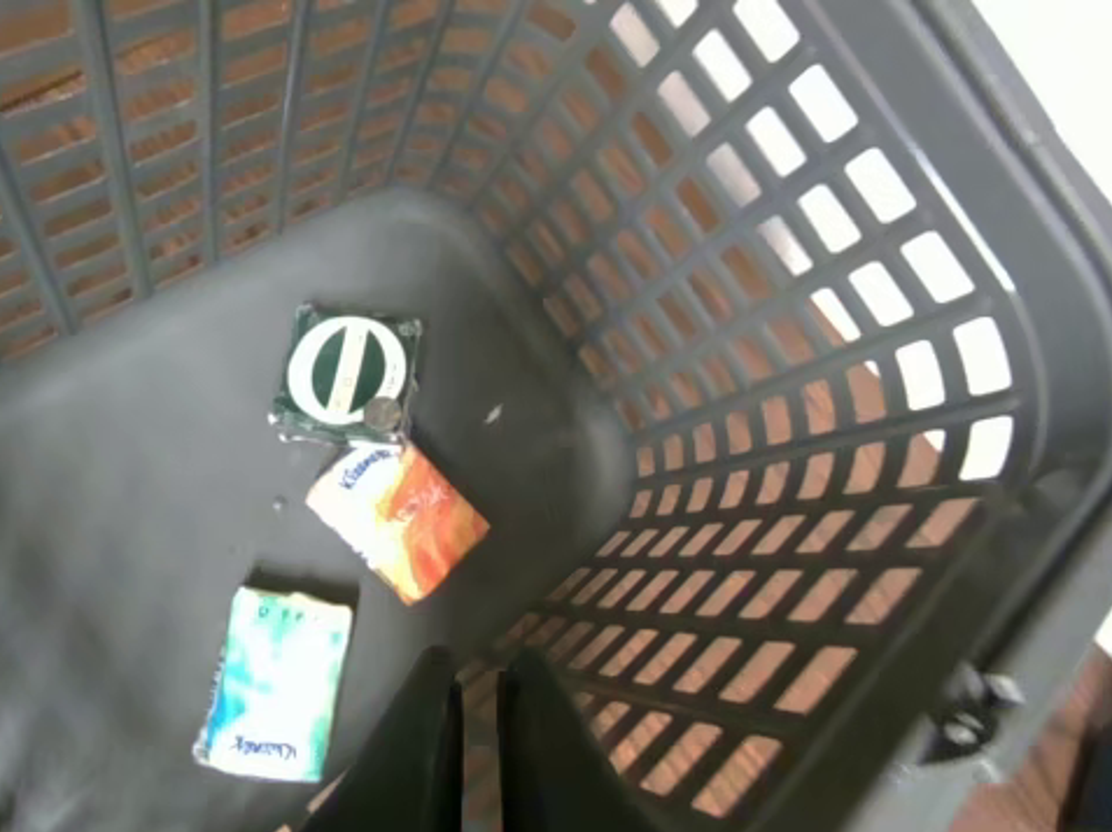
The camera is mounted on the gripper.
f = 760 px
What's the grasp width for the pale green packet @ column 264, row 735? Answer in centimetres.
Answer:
5.0
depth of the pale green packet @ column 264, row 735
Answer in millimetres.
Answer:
311
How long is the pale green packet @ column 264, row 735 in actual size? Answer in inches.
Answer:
2.9
